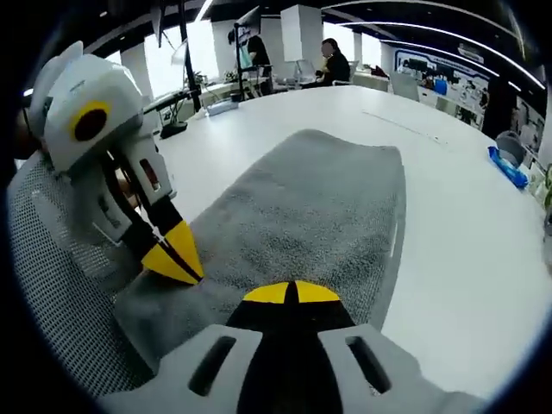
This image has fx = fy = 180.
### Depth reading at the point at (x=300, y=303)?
The point at (x=300, y=303) sits about 79 mm away.

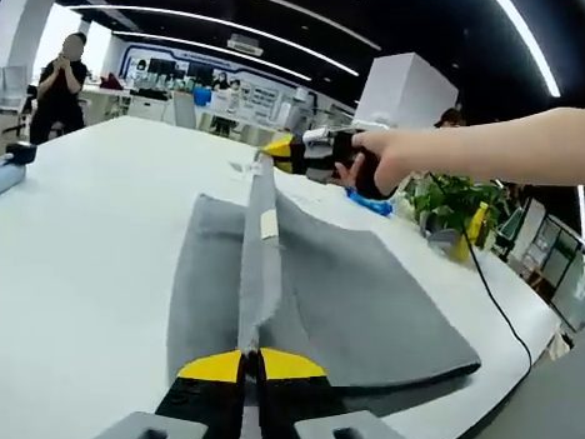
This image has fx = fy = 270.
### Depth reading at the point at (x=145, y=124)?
The point at (x=145, y=124) sits about 860 mm away.

